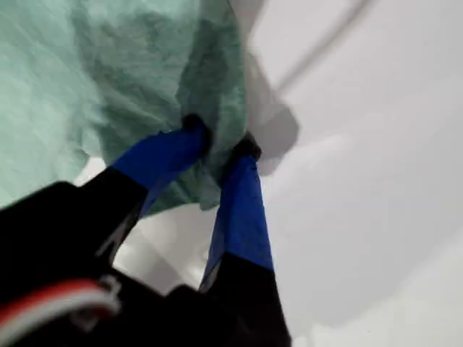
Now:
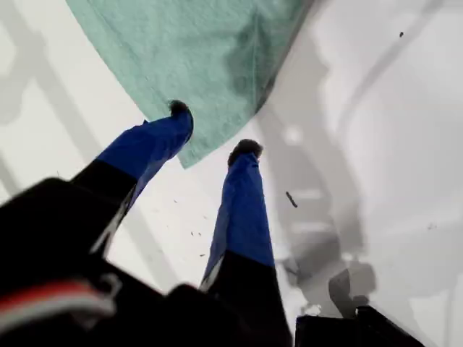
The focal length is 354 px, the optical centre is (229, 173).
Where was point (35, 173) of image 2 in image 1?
out of view
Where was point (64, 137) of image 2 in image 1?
out of view
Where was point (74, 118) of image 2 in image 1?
out of view
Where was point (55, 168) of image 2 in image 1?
out of view
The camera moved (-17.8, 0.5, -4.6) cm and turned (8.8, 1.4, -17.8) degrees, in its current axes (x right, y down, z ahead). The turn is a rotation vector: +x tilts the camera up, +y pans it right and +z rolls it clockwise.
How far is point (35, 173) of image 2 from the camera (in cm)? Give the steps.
In image 1: out of view, so can't triangulate
Depth ≈ 40.2 cm
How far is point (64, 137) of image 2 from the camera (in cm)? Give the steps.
In image 1: out of view, so can't triangulate
Depth ≈ 36.3 cm
